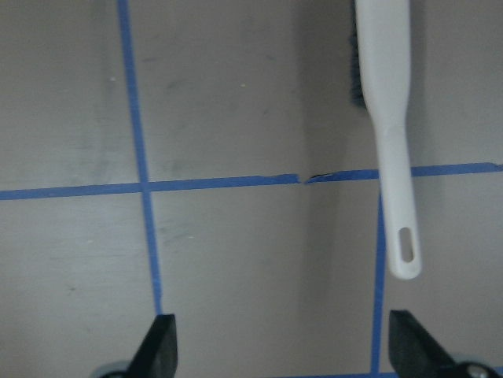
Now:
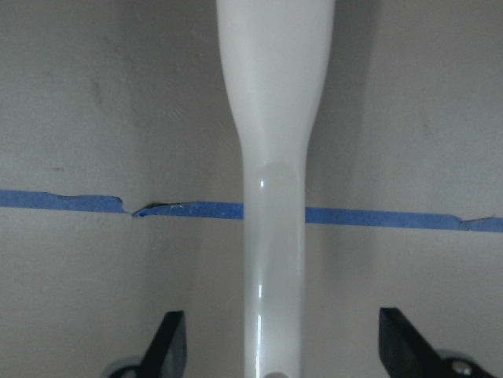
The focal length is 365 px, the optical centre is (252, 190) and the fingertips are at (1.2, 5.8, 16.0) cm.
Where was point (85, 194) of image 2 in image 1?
[279, 174]
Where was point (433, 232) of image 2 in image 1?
[479, 175]
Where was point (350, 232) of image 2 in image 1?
[429, 180]
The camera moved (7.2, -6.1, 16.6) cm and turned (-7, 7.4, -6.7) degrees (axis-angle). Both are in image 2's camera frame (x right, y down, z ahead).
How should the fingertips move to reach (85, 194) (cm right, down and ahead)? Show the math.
Match in image 1: (279, 174)
Lens distortion: small
With the camera's turn undone = (279, 174) rotated by (7, -7.4, 6.7) degrees = (236, 129)
Shift in x = 236 - 85 = 151 px
Pixels from centre = 236 - 252 = -16 px
Depth = (focal length · move right - pixels from centre · move ahead) / shift = (365 · 7.2 - (-16) · 16.6) / 151 = (2628 - (-265.6)) / 151 = 2893.6 / 151 = 19.2 cm
Right of the camera = (x - centre x) · depth / focal length = (85 - 252) · 19.2 / 365 = -8.8 cm
Down from the camera = (y - centre y) · depth / focal length = (194 - 190) · 19.2 / 365 = 0.2 cm
From the fingertips = (right, down, depth) - fingertips = (-8.8, 0.2, 19.2) - (1.2, 5.8, 16.0) = (-10.0, -5.6, 3.2) cm
Would the fingertips close on that exact spot? no
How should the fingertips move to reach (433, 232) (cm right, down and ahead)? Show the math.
Match in image 1: (479, 175)
Lens distortion: small
With the camera's turn undone = (479, 175) rotated by (7, -7.4, 6.7) degrees = (422, 155)
Shift in y = 155 - 232 = -77 px
Pixels from centre = 155 - 190 = -35 px
Depth = (focal length · move down - pixels from centre · move ahead) / shift = (365 · (-6.1) - (-35) · 16.6) / (-77) = (-2226.5 - (-581)) / (-77) = -1645.5 / (-77) = 21.4 cm
Right of the camera = (x - centre x) · depth / focal length = (433 - 252) · 21.4 / 365 = 10.6 cm
Down from the camera = (y - centre y) · depth / focal length = (232 - 190) · 21.4 / 365 = 2.5 cm
From the fingertips = (right, down, depth) - fingertips = (10.6, 2.5, 21.4) - (1.2, 5.8, 16.0) = (9.4, -3.3, 5.4) cm
Would the fingertips close on that exact spot? no
